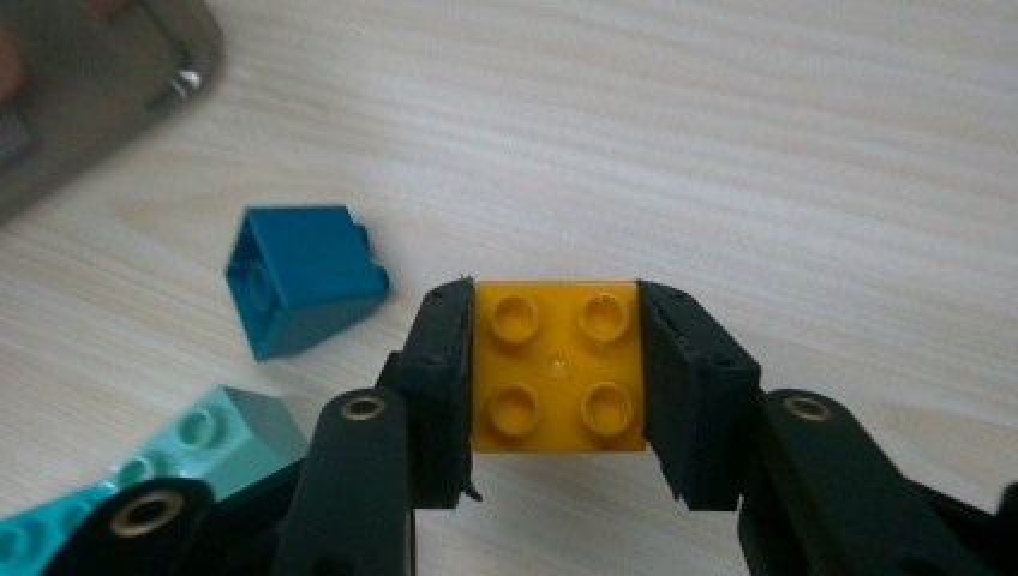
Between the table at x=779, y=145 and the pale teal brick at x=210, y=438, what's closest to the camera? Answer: Of the table and the pale teal brick at x=210, y=438, the camera is closer to the pale teal brick.
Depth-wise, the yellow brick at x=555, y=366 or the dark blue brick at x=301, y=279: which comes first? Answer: Looking at the yellow brick at x=555, y=366 and the dark blue brick at x=301, y=279, the camera sits closer to the yellow brick.
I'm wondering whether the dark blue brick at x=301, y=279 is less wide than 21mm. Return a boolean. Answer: false
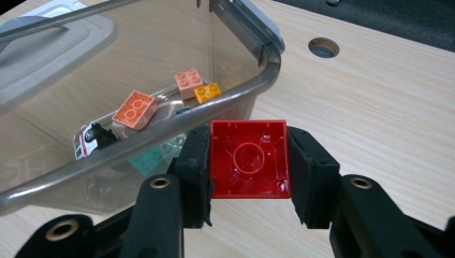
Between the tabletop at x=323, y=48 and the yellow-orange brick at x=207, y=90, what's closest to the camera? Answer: Of the tabletop and the yellow-orange brick at x=207, y=90, the camera is closer to the yellow-orange brick.
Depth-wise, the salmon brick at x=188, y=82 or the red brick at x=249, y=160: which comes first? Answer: Looking at the salmon brick at x=188, y=82 and the red brick at x=249, y=160, the camera sits closer to the red brick.
